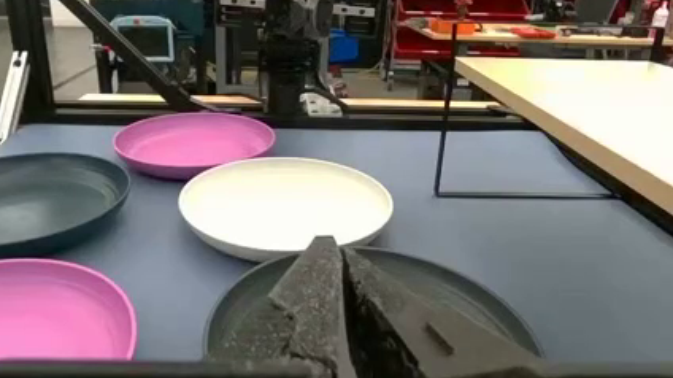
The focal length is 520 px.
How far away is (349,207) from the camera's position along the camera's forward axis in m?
0.50

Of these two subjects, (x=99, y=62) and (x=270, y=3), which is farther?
(x=99, y=62)

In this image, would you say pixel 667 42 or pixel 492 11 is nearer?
pixel 667 42

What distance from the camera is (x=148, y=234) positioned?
440 mm

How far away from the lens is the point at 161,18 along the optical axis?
247.6 cm

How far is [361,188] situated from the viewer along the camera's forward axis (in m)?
0.51

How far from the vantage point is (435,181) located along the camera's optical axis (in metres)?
0.56

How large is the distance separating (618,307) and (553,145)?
367 millimetres

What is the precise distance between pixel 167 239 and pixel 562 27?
11.400 feet

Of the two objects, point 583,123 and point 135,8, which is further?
point 135,8

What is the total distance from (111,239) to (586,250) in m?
0.41

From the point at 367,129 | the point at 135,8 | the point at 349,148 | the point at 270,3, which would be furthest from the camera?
the point at 135,8

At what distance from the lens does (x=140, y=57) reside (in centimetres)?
69.2

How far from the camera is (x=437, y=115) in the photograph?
0.80 metres

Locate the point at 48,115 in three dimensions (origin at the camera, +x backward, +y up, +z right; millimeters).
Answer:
(-707, 108, -422)

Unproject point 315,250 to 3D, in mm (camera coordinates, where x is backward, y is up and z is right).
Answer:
(-99, -12, -4)

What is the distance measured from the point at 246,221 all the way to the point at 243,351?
415 millimetres

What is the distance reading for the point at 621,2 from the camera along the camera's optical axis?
147.04 inches

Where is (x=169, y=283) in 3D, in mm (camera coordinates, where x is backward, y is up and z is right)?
(-380, -71, -127)

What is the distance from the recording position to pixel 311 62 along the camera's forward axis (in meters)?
0.72

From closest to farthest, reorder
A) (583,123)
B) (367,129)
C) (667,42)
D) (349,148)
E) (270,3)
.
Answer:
(583,123), (270,3), (349,148), (367,129), (667,42)

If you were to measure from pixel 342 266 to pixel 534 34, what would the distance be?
334.0 cm

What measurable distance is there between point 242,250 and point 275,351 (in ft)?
1.12
